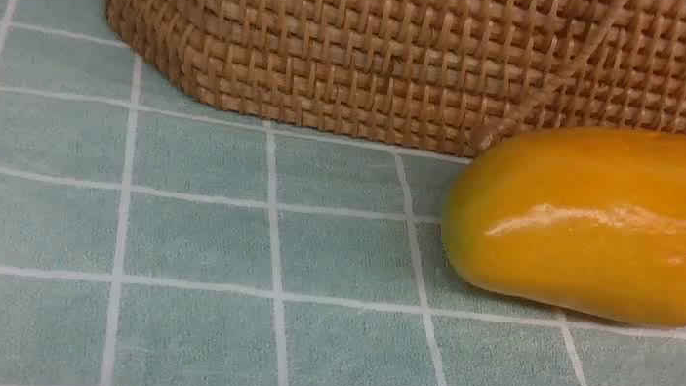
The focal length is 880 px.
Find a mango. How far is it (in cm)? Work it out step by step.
Pixel: (620, 226)
Edges: (611, 320), (636, 130)
Span in pixels = √((636 − 611)² + (320 − 130)²) = 192 px
Actual span ≈ 6.1 cm
Distance from the camera = focal length × actual span ÷ span in pixels = 880 × 6.1 ÷ 192 = 28.0 cm
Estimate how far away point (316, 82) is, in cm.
30.2
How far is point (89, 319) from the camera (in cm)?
24.9
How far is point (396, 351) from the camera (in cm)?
27.1
